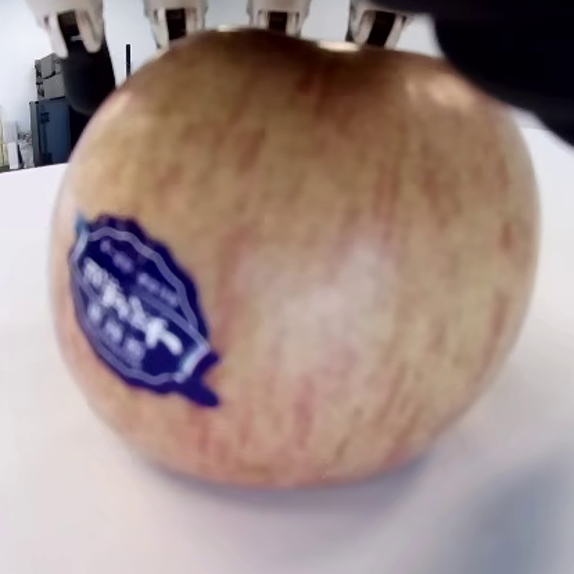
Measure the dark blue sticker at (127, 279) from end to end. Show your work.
True size ≈ 2.4 cm
Edges: (105, 215), (167, 393)
Apparent size = √((167 - 105)² + (393 - 215)²) = 188 px
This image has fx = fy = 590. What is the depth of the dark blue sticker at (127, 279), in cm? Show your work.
Depth = focal length · true size / apparent size = 590 · 2.4 / 188 = 7.5 cm
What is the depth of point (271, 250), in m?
0.066
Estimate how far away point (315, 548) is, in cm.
8.2
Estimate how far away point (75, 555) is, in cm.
7.9
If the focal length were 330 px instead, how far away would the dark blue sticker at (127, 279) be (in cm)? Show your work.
Depth = focal length · true size / apparent size = 330 · 2.4 / 188 = 4.2 cm
